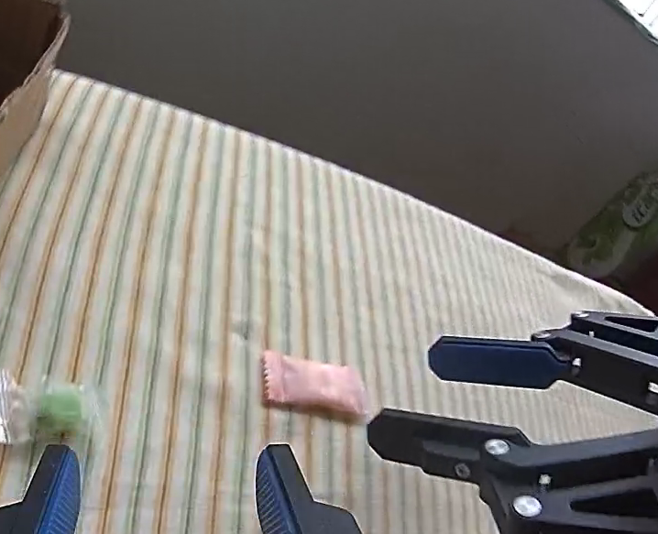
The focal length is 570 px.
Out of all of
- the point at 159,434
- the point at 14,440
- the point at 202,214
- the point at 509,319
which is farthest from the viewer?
the point at 509,319

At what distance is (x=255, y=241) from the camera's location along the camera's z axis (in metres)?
0.261

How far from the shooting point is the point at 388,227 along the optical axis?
1.065 ft

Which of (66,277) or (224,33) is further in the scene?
(224,33)

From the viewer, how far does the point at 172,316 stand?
0.213 meters

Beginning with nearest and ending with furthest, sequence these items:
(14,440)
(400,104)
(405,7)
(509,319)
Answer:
(14,440) < (509,319) < (405,7) < (400,104)

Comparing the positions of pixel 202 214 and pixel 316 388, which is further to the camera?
pixel 202 214

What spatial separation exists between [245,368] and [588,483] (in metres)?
0.135

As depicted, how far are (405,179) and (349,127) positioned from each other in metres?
0.134

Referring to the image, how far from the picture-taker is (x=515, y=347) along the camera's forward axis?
8.35 inches

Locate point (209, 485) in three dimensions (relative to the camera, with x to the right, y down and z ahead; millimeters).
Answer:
(-39, 75, 181)

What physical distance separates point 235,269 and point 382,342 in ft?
0.257

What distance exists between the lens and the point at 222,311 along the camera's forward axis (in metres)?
0.227

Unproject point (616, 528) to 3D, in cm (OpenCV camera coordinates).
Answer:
(7.3, 5.8, 11.3)

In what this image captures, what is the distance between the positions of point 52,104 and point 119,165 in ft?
0.167

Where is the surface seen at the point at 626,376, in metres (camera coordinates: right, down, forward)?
(0.113, 0.036, 0.185)

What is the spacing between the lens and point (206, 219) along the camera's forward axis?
0.830 ft

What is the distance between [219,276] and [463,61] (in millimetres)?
595

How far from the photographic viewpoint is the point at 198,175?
268mm

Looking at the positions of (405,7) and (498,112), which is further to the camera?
(498,112)

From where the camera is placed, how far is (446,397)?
27.0cm

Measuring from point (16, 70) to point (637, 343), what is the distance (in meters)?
0.287

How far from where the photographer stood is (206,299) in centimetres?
22.7
